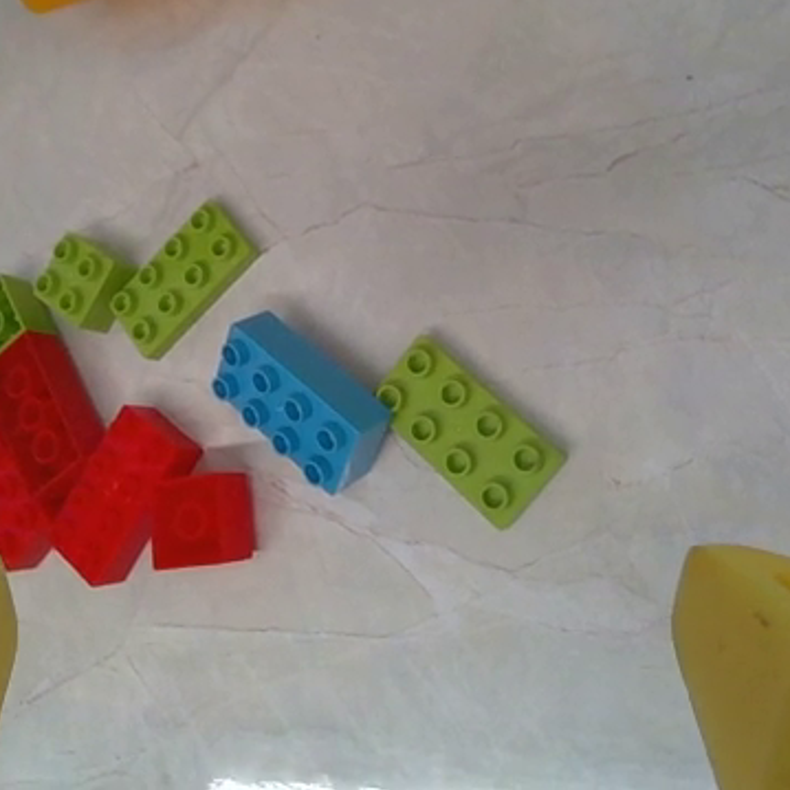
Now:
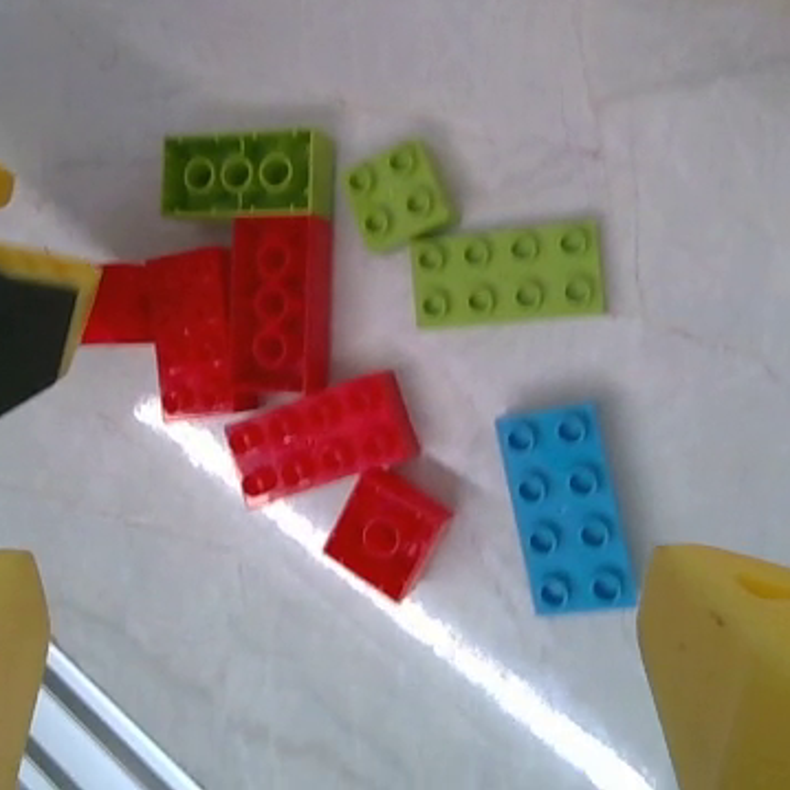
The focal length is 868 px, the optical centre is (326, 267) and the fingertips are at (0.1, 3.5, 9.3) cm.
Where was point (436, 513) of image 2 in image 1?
[228, 479]
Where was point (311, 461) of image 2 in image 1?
[116, 508]
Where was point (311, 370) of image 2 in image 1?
[80, 439]
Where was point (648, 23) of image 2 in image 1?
[180, 69]
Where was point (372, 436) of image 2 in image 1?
[145, 451]
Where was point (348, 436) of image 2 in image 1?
[131, 467]
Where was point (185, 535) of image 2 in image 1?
[78, 670]
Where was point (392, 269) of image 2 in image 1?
[115, 335]
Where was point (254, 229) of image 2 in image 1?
out of view
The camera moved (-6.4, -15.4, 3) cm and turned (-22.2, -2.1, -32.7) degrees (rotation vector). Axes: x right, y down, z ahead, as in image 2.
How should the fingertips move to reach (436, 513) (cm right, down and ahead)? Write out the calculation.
Same point in image 1: (228, 479)
Lens distortion: small
With the camera's turn undone = (228, 479) rotated by (22.2, 2.1, 32.7) degrees = (255, 78)
Parallax in y = 78 − 513 = -435 px
Pixels from centre = 78 − 267 = -189 px
Depth = (focal length × move down − pixels from centre × move ahead) / parallax = (868 × (-15.4) − (-189) × 3) / (-435) = (-13367.2 − (-567)) / (-435) = -12800.2 / (-435) = 29.4 cm
Right of the camera = (x − centre x) × depth / focal length = (436 − 326) × 29.4 / 868 = 3.7 cm
Down from the camera = (y − centre y) × depth / focal length = (513 − 267) × 29.4 / 868 = 8.3 cm
Offset = (right, down, depth) − fingertips = (3.7, 8.3, 29.4) − (0.1, 3.5, 9.3) = (3.6, 4.8, 20.1) cm
Would the fingertips close on that exact spot? no
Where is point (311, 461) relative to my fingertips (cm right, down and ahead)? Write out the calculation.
Same point in image 1: (116, 508)
Lens distortion: small
With the camera's turn undone = (116, 508) rotated by (22.2, 2.1, 32.7) degrees = (147, 42)
Parallax in y = 42 − 461 = -419 px
Pixels from centre = 42 − 267 = -225 px
Depth = (focal length × move down − pixels from centre × move ahead) / parallax = (868 × (-15.4) − (-225) × 3) / (-419) = (-13367.2 − (-675)) / (-419) = -12692.2 / (-419) = 30.3 cm
Right of the camera = (x − centre x) × depth / focal length = (311 − 326) × 30.3 / 868 = -0.5 cm
Down from the camera = (y − centre y) × depth / focal length = (461 − 267) × 30.3 / 868 = 6.8 cm
Offset = (right, down, depth) − fingertips = (-0.5, 6.8, 30.3) − (0.1, 3.5, 9.3) = (-0.6, 3.3, 21.0) cm
Would the fingertips close on that exact spot? no
